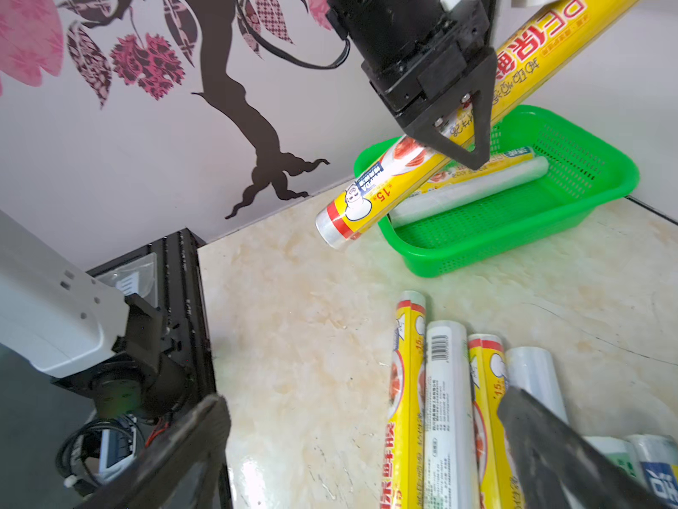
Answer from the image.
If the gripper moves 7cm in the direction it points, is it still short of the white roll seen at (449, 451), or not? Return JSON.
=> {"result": true}
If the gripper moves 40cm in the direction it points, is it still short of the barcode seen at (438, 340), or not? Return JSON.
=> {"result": false}
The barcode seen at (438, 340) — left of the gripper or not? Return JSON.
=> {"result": false}
